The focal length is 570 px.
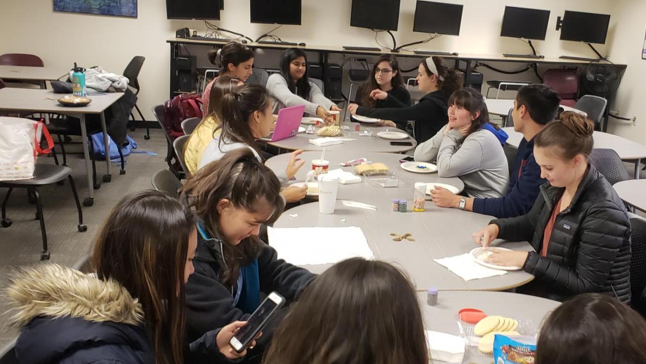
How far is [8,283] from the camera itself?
120 cm

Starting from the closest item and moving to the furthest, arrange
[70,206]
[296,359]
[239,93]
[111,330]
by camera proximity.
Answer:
[296,359] → [111,330] → [239,93] → [70,206]

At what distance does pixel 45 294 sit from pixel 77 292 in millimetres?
68

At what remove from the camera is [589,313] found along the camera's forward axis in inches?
40.9

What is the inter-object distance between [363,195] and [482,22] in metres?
6.23

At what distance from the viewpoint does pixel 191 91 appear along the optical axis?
761cm

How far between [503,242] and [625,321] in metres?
1.44

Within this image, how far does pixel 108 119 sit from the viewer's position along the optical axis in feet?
17.9

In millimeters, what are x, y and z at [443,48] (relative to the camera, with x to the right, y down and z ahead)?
(1759, -1942, 8351)

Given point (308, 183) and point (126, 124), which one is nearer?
point (308, 183)

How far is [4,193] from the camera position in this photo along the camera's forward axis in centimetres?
506

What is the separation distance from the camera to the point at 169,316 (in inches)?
51.7

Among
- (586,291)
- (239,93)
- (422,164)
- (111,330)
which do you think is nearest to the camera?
(111,330)

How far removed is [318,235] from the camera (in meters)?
2.38

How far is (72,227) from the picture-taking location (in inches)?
172

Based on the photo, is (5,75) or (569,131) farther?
(5,75)

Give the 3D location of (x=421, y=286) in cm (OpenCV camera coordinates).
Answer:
(34, 36, 195)

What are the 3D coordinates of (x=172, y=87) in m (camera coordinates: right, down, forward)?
(-1.97, -1.24, 7.61)

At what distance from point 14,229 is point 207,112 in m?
1.91

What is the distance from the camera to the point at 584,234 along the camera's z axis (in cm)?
210

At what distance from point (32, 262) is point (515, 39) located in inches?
281

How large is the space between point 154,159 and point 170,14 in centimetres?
226

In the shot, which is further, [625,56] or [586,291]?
[625,56]
